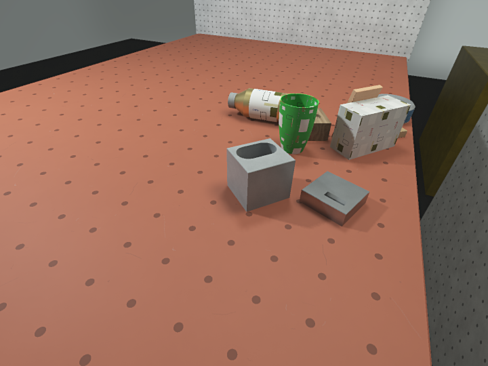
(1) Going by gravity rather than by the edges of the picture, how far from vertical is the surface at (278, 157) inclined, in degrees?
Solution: 90°
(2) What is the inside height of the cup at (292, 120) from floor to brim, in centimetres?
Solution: 8.1 centimeters
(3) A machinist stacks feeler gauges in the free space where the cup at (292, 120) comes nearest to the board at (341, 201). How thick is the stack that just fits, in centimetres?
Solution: 7.4 centimeters
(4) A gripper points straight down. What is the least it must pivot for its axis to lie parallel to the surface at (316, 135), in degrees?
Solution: 0°
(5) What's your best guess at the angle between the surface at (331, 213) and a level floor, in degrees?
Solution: 90°
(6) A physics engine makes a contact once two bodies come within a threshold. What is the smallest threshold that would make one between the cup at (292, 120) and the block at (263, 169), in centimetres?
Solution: 6.1 centimeters
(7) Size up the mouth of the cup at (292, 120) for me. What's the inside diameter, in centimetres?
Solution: 5.5 centimeters
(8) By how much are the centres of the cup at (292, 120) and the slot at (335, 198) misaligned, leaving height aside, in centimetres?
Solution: 15.4 centimeters
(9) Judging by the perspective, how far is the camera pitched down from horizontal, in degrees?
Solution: 38°
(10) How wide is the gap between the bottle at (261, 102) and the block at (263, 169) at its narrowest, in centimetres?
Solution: 15.5 centimeters
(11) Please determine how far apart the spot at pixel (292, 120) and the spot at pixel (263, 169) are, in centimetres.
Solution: 13.2 centimeters
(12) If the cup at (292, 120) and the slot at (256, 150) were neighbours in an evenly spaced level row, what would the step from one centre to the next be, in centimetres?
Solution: 12.7 centimeters
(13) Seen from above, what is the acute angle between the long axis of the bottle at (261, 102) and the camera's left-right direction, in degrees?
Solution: 19°
